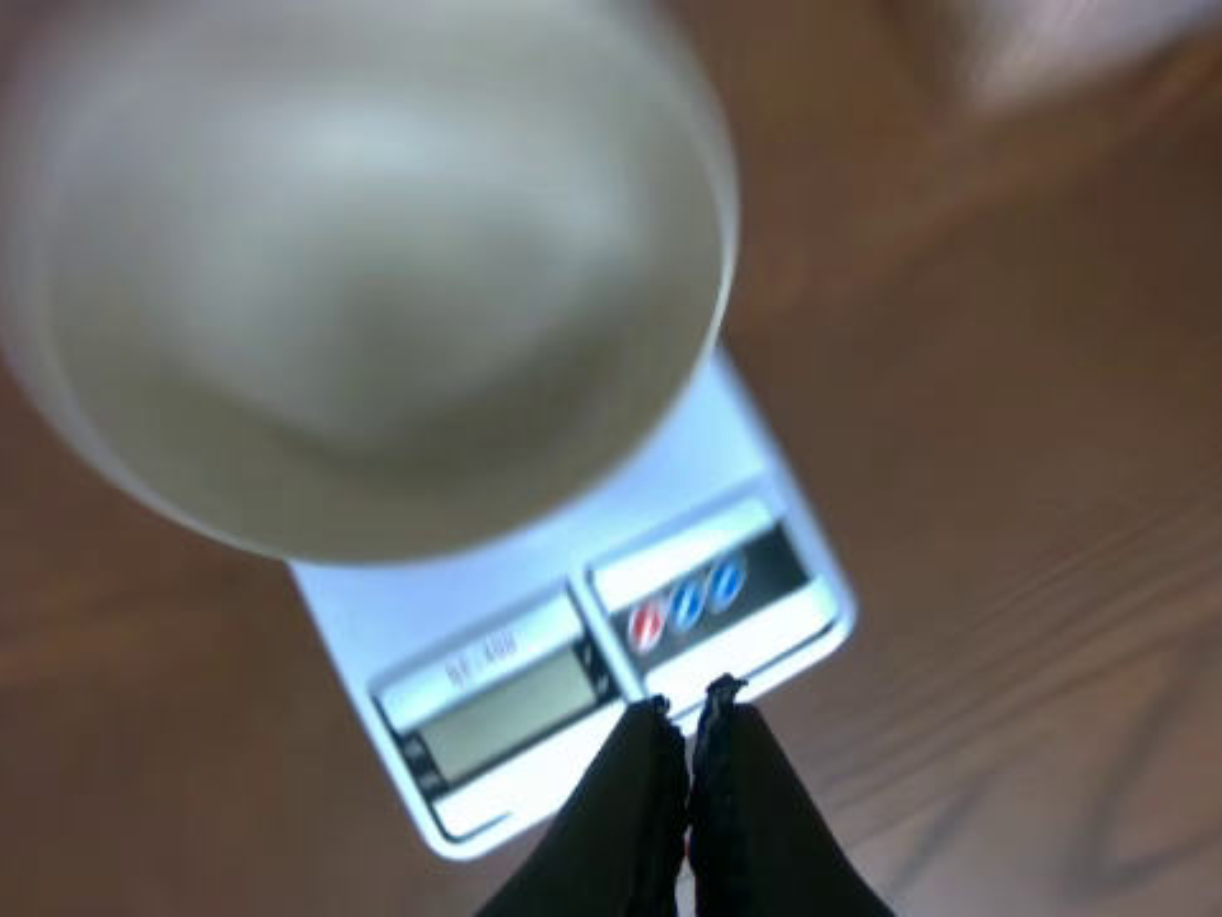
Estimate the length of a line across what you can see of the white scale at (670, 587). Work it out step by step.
True span ≈ 15.6 cm
Edges: (362, 722), (803, 499)
Apparent span = √((803 - 362)² + (722 - 499)²) = 494 px
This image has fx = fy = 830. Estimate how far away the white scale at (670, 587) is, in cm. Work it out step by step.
Depth = focal length × true span / apparent span = 830 × 15.6 / 494 = 26.2 cm
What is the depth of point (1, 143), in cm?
29.7
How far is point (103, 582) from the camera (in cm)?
26.9
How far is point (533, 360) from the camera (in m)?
0.267
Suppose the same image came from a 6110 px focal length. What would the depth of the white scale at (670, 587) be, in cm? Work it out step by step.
Depth = focal length × true span / apparent span = 6110 × 15.6 / 494 = 192.9 cm
